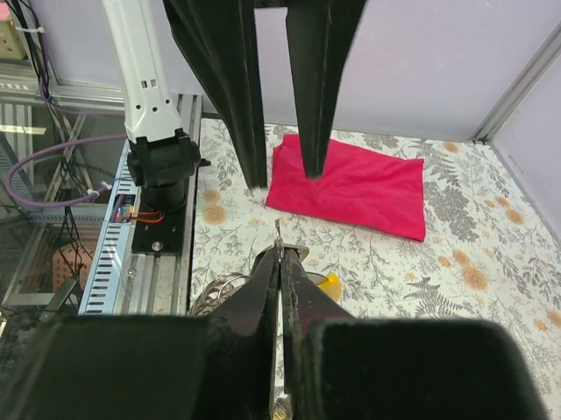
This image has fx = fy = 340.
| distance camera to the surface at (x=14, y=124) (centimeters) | 61.9 |
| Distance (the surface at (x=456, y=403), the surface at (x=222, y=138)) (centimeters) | 68.2 |
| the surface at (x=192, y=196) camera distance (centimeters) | 57.0 |
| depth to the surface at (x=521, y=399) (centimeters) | 2.9 |
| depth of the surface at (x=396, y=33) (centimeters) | 67.7 |
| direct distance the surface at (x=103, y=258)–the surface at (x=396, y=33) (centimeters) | 66.7 |
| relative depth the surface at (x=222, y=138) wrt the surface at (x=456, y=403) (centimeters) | 64.7 |
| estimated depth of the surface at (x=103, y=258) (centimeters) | 47.5 |
